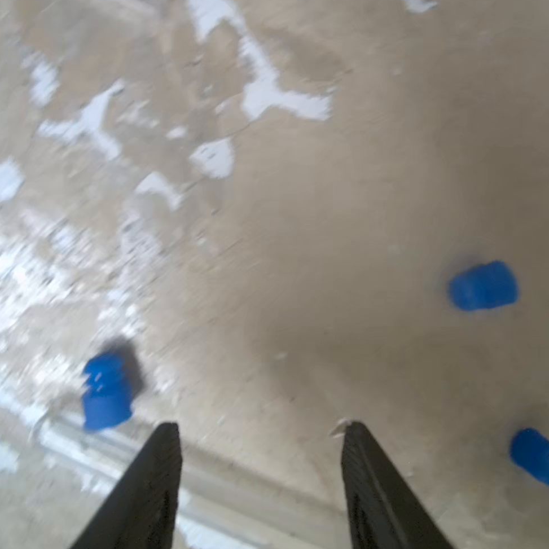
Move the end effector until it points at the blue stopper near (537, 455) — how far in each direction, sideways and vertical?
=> right 11.2 cm, then down 5.7 cm
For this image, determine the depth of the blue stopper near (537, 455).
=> 15.3 cm
